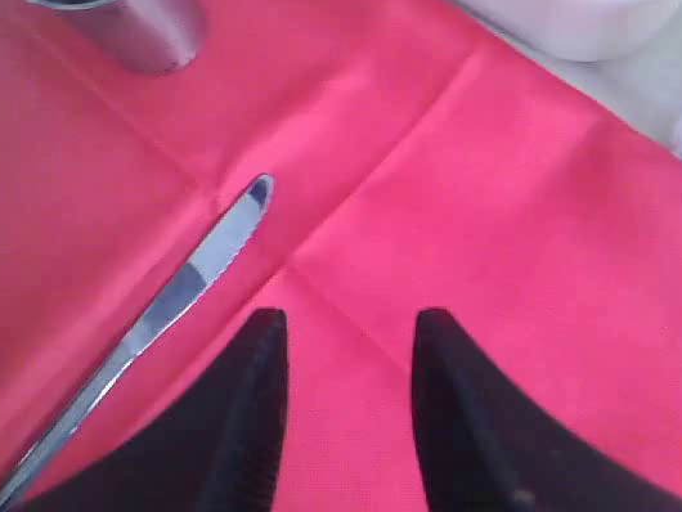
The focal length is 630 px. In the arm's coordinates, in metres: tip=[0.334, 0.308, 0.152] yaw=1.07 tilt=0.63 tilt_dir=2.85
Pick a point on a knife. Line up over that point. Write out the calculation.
Knife: at (216, 251)
Going straight down, the gripper lands at: (396, 350)
Error right in the picture ~ -0.085 m
Error up in the picture ~ 0.043 m
Picture right, in the arm's axes = (cos(yaw), sin(yaw)) = (cos(1.07), sin(1.07)) = (0.480, 0.877)
Picture up, in the arm's axes = (-sin(yaw), cos(yaw)) = (-0.877, 0.480)
Move = error right * picture right + error up * picture up = -0.085 * (0.480, 0.877) + 0.043 * (-0.877, 0.480) = (-0.079, -0.054) m
Target = tip + move = (0.334, 0.308) + (-0.079, -0.054) = (0.255, 0.254) m
Distance to move = sqrt((-0.079)**2 + (-0.054)**2) = 0.096 m
Already lined up (within 0.02 m)? 0.096 >= 0.02, so no
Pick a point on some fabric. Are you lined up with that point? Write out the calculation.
Fabric: at (448, 178)
Going straight down, the gripper lands at: (396, 350)
Error right in the picture ~ 0.024 m
Error up in the picture ~ 0.078 m
Picture right, in the arm's axes = (cos(yaw), sin(yaw)) = (cos(1.07), sin(1.07)) = (0.480, 0.877)
Picture up, in the arm's axes = (-sin(yaw), cos(yaw)) = (-0.877, 0.480)
Move = error right * picture right + error up * picture up = 0.024 * (0.480, 0.877) + 0.078 * (-0.877, 0.480) = (-0.057, 0.058) m
Target = tip + move = (0.334, 0.308) + (-0.057, 0.058) = (0.277, 0.366) m
Distance to move = sqrt((-0.057)**2 + 0.058**2) = 0.081 m
Lined up (within 0.02 m)? 0.081 >= 0.02, so no
